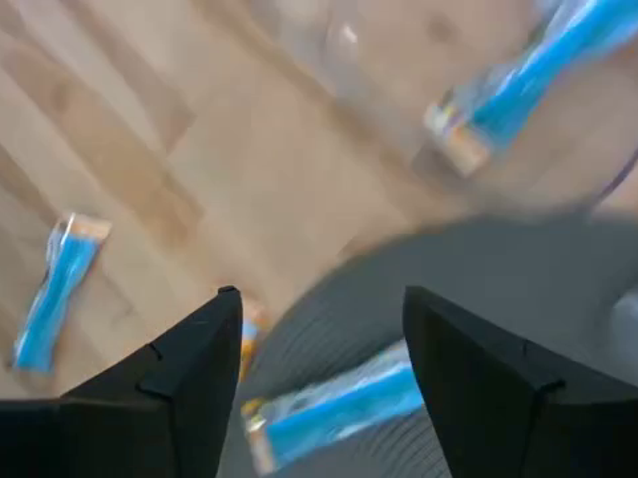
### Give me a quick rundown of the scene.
A black two-fingered gripper is at the bottom of a slightly blurry view of a light wood surface. Several blue packets with clear wrapping and orange-ish ends are scattered around, one of them on a dark grey rounded object at the lower right. Something clear and shiny is near the top.

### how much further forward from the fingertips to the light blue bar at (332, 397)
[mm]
To be level with the light blue bar at (332, 397), the gripper must still advance 106 millimeters.

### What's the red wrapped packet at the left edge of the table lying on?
The packet on the left is blue, not red, and it's lying on the wood surface.

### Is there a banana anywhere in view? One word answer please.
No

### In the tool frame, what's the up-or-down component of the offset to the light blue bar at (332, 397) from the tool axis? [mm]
Aligning the fingers with the light blue bar at (332, 397), as seen in the wrist camera, takes a vertical move of 118 millimeters down.

